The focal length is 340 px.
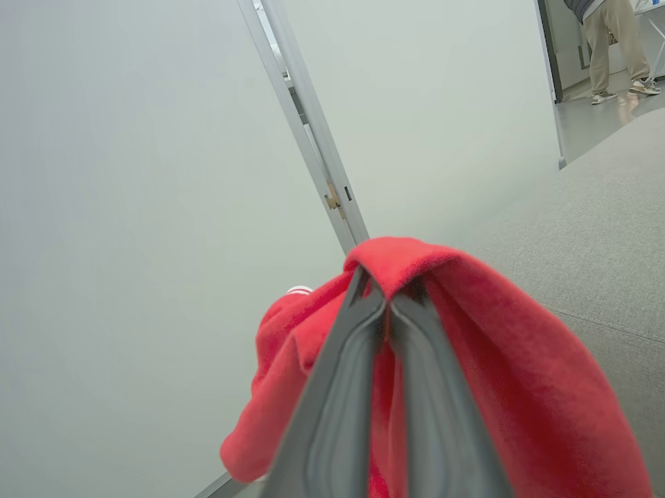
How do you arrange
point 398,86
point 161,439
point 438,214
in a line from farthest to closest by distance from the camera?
point 438,214 > point 398,86 > point 161,439

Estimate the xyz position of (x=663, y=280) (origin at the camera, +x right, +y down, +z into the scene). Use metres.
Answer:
(0.378, 0.037, 0.334)

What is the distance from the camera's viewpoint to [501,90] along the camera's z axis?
103.2cm

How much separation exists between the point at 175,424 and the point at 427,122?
91.0cm

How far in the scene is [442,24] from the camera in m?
0.889

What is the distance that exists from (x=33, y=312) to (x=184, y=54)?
494 millimetres

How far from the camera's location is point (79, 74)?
21.95 inches

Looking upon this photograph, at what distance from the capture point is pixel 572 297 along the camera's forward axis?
397 mm

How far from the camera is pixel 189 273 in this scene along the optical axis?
67.0 cm

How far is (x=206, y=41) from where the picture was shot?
637 millimetres

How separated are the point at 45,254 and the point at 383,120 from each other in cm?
71.5

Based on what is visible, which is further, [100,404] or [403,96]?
[403,96]

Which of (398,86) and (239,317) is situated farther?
(398,86)

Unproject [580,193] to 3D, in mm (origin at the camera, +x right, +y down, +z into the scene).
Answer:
(463, -104, 572)

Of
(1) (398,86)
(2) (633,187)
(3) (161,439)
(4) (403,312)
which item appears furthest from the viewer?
(1) (398,86)

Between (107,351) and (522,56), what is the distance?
1.419 meters

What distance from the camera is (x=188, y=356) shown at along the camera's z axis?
0.684 m

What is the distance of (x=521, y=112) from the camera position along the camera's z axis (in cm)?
109.3

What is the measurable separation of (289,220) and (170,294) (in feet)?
0.872

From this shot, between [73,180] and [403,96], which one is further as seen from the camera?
[403,96]

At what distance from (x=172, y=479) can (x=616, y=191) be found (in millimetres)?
988

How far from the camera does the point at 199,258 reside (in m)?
0.675

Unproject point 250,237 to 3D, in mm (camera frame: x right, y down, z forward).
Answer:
(-164, -24, 715)
